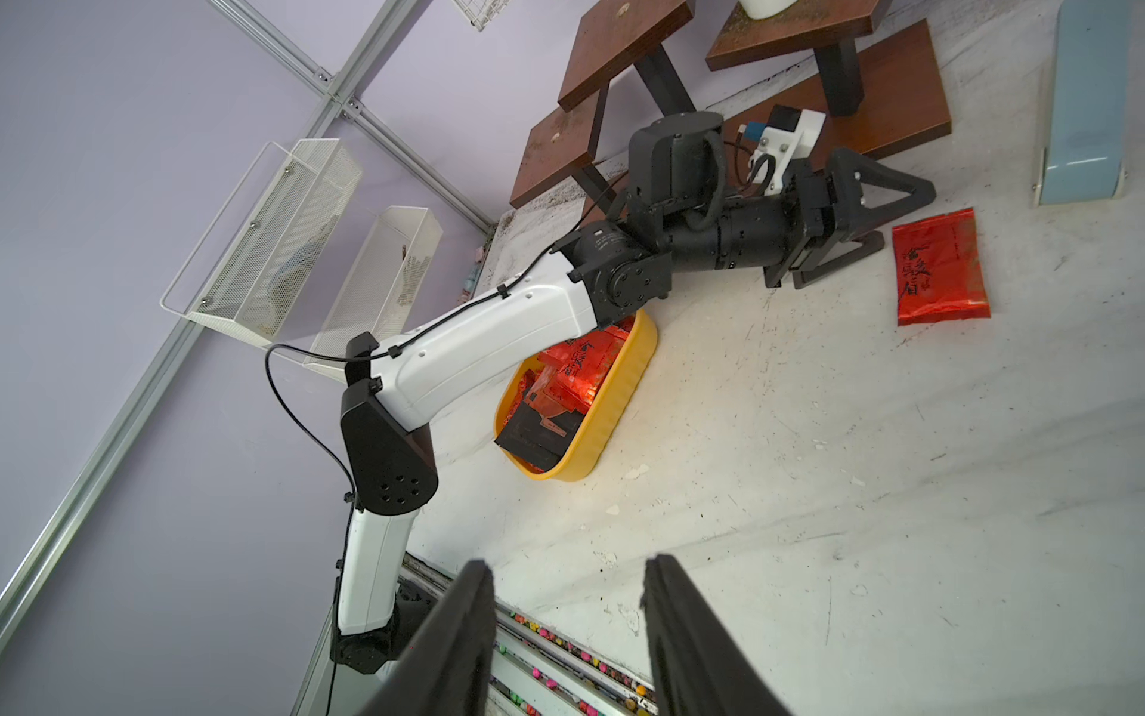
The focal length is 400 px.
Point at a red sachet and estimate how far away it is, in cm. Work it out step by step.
Pixel: (936, 244)
Edge pixels: (934, 216), (944, 320)
Apparent span = √((944 - 934)² + (320 - 216)²) = 104 px
Physical span ≈ 9.2 cm
Distance from the camera = focal length × physical span / apparent span = 400 × 9.2 / 104 = 35.4 cm
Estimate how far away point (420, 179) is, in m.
0.926
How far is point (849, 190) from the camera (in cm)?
29.7
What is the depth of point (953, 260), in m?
0.325
